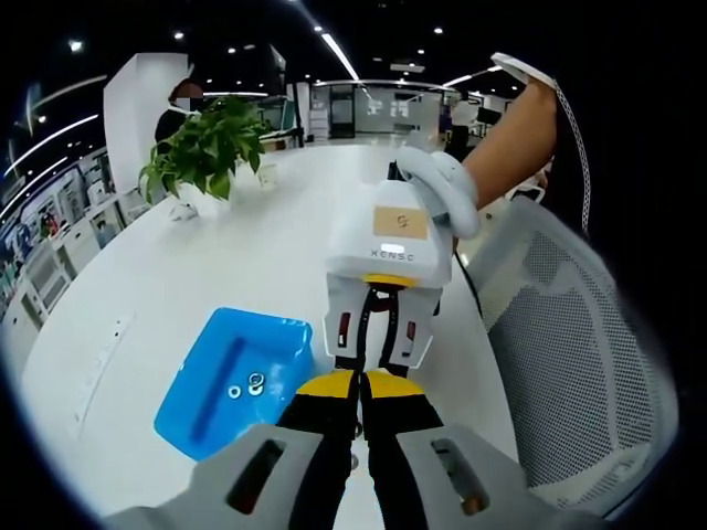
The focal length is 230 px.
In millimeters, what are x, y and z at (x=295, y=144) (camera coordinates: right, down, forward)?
(-516, -1011, 1693)

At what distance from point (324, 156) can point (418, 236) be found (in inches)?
49.41

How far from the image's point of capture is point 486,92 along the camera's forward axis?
3999 mm

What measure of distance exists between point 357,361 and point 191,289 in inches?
13.25

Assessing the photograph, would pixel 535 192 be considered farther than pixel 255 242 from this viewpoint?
Yes

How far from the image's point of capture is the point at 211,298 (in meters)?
0.318

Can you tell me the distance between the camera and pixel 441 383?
8.43 inches

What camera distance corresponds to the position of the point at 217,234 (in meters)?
0.488

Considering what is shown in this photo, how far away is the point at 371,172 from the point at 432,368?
30.80 inches

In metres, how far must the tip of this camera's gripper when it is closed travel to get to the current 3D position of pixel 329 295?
0.072

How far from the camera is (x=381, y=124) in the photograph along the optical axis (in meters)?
5.334

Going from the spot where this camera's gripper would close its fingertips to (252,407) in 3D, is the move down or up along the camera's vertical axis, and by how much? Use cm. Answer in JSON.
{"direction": "down", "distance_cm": 8.6}

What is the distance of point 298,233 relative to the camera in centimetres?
47.3

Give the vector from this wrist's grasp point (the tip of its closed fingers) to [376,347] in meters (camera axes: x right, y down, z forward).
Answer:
(0.017, 0.035, 0.142)

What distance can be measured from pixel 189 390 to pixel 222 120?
0.615 meters

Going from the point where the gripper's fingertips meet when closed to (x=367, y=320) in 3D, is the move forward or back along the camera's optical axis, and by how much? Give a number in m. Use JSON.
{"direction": "forward", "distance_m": 0.058}

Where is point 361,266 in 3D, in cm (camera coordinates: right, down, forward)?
(0.2, 0.0, 11.1)

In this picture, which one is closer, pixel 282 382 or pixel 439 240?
pixel 439 240

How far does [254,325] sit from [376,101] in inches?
255.19

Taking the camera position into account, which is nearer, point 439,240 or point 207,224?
point 439,240

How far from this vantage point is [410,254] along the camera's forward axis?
105mm

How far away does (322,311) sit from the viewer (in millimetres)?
303

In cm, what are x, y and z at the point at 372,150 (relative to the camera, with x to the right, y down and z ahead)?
(9.1, -71.0, 130.7)

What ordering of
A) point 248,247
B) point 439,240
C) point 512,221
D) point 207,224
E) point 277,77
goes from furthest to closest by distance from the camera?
point 277,77 → point 207,224 → point 248,247 → point 512,221 → point 439,240

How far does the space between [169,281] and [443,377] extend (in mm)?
488

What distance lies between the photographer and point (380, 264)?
0.353ft

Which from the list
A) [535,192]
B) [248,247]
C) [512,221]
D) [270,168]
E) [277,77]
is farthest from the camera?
[535,192]
